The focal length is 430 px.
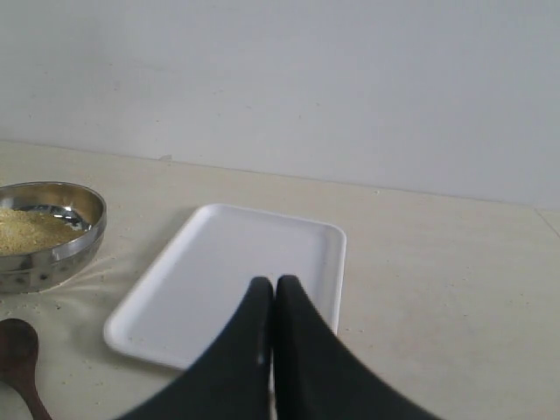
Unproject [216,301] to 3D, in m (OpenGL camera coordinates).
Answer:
(-0.061, -0.108, -0.424)

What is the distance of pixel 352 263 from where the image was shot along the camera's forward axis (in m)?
0.504

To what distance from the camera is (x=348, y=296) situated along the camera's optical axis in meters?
0.452

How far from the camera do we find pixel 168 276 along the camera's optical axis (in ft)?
1.477

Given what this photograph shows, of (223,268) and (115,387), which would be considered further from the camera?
(223,268)

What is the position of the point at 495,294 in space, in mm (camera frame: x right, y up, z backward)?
(239, -113, -479)

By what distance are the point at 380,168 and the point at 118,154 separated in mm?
428

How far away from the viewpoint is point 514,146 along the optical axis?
0.633 m

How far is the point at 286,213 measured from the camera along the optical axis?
59.3 centimetres

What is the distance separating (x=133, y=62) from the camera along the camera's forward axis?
2.118 ft

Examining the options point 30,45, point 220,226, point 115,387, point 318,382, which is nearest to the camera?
point 318,382

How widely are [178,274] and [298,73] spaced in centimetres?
33.5

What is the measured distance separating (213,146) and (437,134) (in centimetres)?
34.4

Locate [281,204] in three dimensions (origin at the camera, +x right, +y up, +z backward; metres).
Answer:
(0.004, -0.018, -0.617)

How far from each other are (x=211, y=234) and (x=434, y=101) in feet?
1.194

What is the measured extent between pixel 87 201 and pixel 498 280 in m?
0.467

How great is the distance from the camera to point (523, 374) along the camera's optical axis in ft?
1.248

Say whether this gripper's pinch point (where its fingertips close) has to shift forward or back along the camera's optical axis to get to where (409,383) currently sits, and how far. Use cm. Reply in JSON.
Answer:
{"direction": "forward", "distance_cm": 24.2}

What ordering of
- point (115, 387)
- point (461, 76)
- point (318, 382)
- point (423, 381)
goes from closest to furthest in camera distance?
point (318, 382) → point (115, 387) → point (423, 381) → point (461, 76)

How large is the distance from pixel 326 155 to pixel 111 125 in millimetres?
349

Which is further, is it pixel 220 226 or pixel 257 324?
pixel 220 226

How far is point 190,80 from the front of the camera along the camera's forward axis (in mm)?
648

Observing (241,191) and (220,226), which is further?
(241,191)

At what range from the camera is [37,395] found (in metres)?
0.318

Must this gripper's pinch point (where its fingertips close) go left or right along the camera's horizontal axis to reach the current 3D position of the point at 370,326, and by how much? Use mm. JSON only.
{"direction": "right", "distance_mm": 89}

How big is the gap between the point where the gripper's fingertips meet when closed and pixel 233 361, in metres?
0.045

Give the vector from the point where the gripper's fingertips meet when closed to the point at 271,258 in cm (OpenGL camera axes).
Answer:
(-0.7, -4.5, -37.5)
